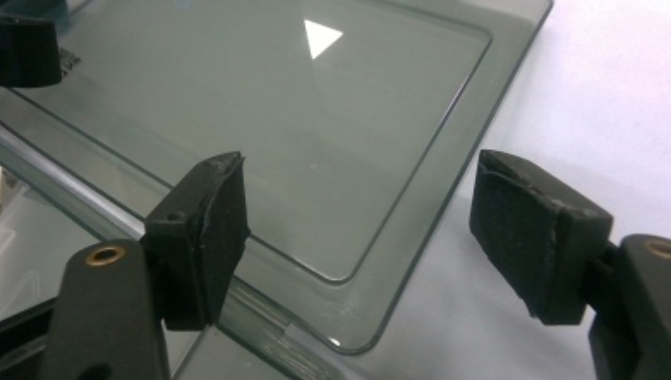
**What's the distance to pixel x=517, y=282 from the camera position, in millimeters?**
80 mm.

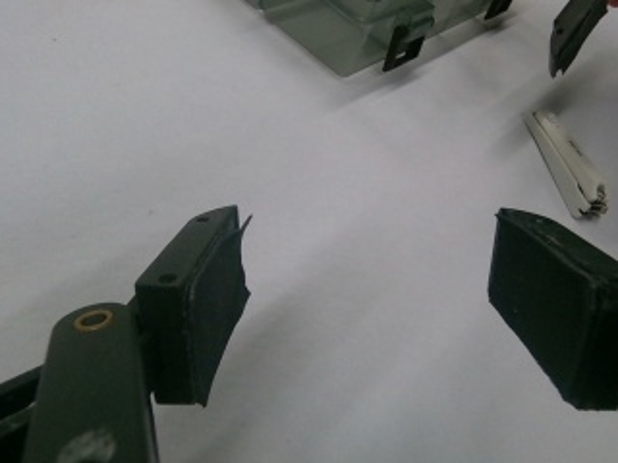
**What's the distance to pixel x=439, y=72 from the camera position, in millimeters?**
235 mm.

